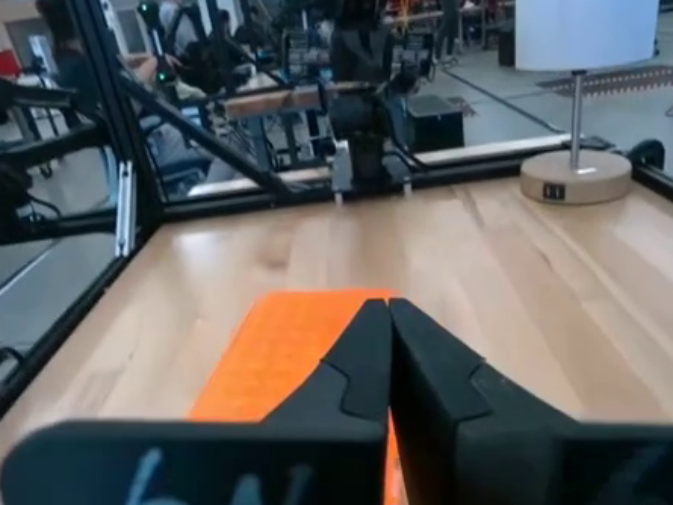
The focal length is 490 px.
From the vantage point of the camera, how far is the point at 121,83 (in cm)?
73.3

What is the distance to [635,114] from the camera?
426.2 centimetres

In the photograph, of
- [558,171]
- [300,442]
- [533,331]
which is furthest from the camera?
[558,171]

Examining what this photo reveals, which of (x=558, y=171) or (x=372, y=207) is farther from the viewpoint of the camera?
(x=372, y=207)

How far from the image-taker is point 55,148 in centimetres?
81.6

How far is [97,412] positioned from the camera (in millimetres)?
414

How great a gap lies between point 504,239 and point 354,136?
0.936 feet

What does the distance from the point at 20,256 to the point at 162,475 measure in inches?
136.81

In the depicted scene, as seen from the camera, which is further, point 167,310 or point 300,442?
point 167,310

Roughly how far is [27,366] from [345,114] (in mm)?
502

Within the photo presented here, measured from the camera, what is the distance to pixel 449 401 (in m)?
0.064

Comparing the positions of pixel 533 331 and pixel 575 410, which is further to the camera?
pixel 533 331

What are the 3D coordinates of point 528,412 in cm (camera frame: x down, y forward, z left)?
(2.0, 6.0, -2.4)

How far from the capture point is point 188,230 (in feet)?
2.531

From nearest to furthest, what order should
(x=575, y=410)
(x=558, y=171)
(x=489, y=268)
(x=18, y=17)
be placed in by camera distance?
(x=575, y=410), (x=489, y=268), (x=558, y=171), (x=18, y=17)

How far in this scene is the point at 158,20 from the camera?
2.633 metres

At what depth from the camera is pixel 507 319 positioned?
441 mm

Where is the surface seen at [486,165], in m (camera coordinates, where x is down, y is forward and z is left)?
(-0.139, 0.776, -0.239)

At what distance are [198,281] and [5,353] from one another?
20.9 cm

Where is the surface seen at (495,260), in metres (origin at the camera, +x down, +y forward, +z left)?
(0.009, 0.540, -0.176)

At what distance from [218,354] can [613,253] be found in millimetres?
419

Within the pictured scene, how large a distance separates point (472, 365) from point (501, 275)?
0.460 metres

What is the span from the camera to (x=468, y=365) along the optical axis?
0.074 m
